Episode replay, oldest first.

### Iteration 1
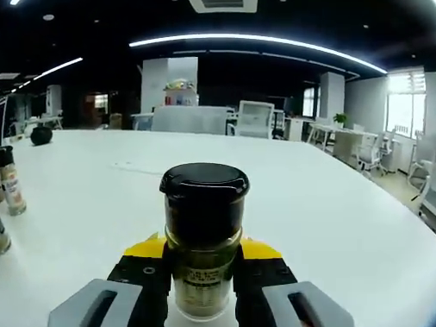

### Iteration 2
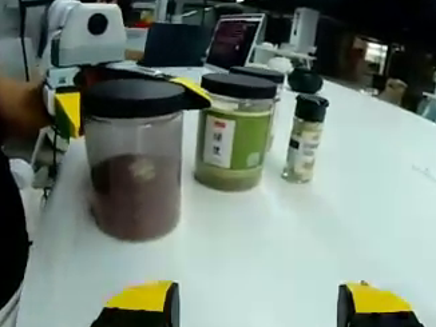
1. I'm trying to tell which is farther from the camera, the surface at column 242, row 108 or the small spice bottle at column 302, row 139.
the small spice bottle at column 302, row 139
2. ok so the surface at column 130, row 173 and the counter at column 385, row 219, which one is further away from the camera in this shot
the counter at column 385, row 219
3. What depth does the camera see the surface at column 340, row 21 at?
4.67 m
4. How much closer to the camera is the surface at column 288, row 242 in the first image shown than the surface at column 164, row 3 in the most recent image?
1.77 m
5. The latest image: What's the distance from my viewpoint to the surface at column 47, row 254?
0.20 m
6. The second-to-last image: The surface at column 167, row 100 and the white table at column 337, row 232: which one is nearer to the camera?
the white table at column 337, row 232
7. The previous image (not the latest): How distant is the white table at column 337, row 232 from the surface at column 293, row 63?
6.03 m
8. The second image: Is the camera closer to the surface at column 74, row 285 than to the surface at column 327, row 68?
yes
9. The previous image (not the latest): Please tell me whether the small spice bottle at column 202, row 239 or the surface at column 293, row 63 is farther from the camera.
the surface at column 293, row 63
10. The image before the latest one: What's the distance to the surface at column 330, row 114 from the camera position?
4.94 m
